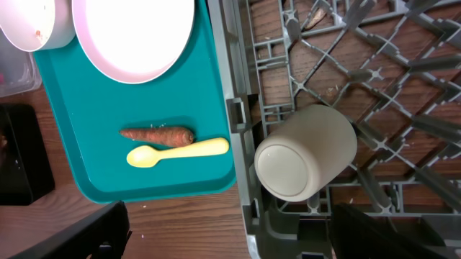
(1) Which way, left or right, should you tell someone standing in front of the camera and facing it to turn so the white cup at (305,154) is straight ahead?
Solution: left
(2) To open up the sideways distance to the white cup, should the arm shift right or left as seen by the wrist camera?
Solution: left
